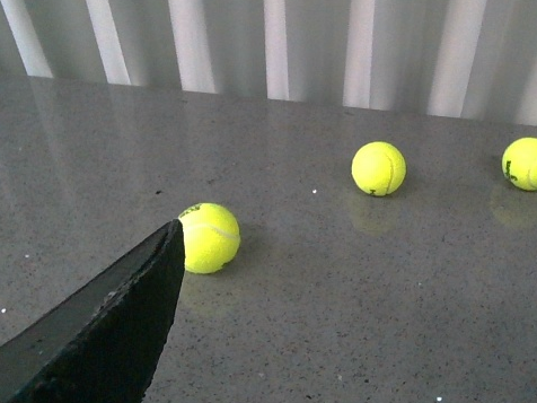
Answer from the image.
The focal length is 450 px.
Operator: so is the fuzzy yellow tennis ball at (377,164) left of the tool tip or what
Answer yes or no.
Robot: No
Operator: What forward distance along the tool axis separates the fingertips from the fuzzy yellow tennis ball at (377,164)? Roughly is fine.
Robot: 15 in
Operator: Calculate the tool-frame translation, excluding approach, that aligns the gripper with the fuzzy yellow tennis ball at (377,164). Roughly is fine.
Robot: Right by 2 in / down by 9 in
